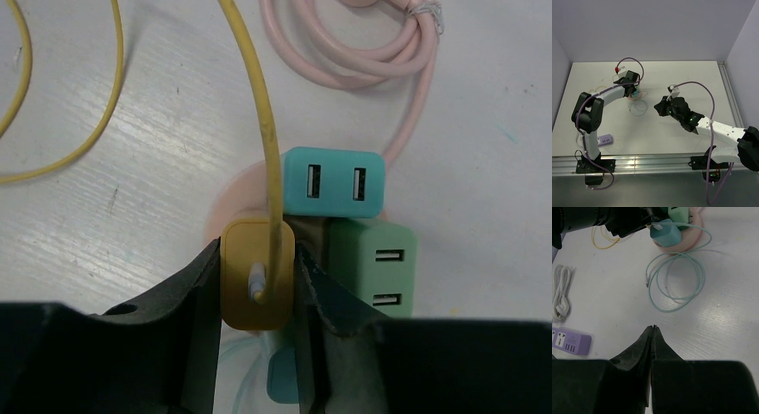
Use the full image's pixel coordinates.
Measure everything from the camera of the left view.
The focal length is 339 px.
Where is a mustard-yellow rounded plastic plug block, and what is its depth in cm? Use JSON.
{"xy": [241, 302], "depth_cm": 12.5}
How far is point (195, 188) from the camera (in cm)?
18.8
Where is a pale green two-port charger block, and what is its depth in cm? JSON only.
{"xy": [372, 268], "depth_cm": 13.4}
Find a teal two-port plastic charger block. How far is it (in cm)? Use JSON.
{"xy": [335, 183], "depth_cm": 13.1}
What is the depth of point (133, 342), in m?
0.05
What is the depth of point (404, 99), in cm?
20.0
